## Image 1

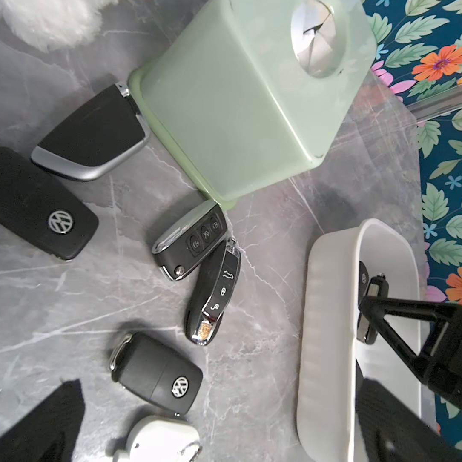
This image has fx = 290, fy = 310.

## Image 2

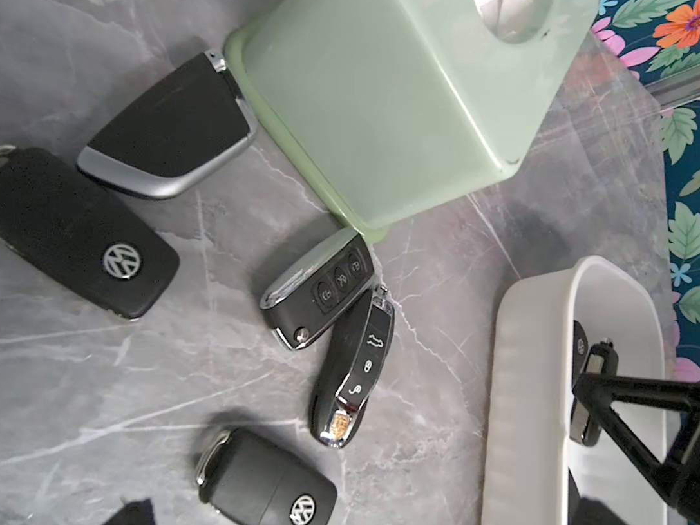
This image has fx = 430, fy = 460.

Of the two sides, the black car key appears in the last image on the left.
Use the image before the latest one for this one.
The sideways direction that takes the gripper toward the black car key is left.
